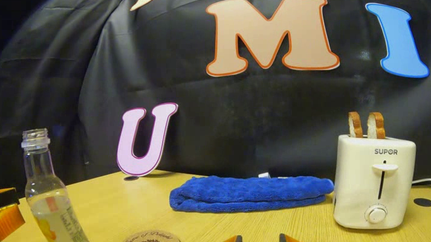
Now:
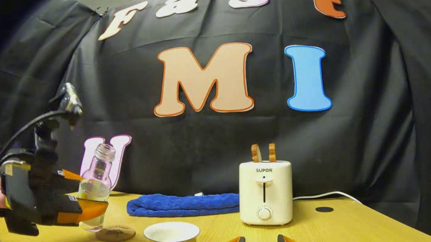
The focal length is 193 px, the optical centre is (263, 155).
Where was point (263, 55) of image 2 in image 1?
[341, 9]
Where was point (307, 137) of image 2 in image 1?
[406, 108]
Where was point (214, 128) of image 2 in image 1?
[287, 90]
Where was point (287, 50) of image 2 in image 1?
[368, 7]
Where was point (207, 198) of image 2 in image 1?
[279, 184]
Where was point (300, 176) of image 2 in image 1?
hidden
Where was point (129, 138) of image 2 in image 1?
[174, 106]
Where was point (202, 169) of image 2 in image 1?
[269, 142]
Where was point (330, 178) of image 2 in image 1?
[428, 162]
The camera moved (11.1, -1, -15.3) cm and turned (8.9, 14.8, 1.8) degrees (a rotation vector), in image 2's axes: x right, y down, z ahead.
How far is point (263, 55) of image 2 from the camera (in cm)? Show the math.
In image 1: (341, 9)
Lens distortion: too large to triangulate
Estimated depth ≈ 68.3 cm
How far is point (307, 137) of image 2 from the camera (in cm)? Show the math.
In image 1: (406, 108)
Lens distortion: too large to triangulate
Estimated depth ≈ 68.4 cm
